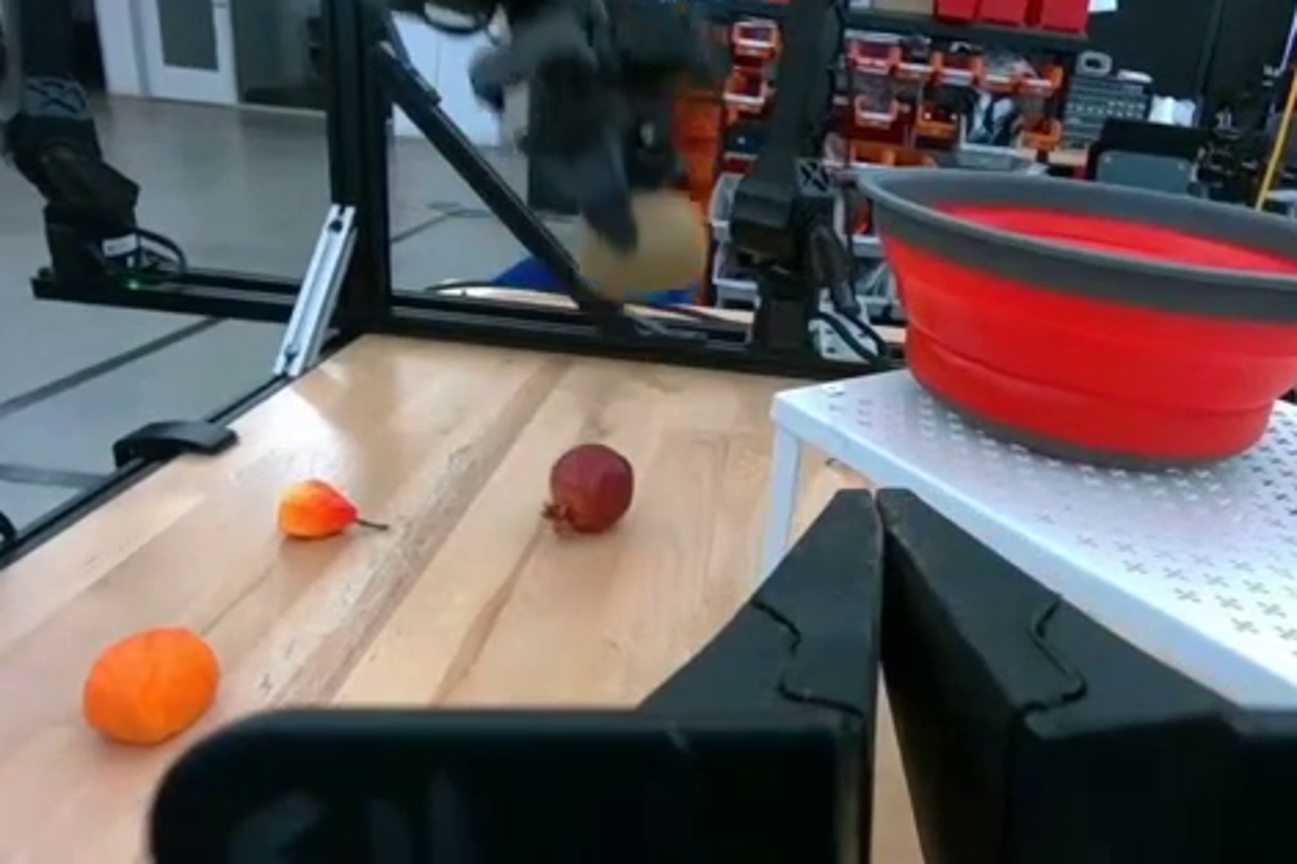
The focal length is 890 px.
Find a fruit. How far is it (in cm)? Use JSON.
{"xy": [155, 669], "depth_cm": 32.6}
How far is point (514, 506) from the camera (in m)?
0.518
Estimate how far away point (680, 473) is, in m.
0.578
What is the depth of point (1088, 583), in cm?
25.2
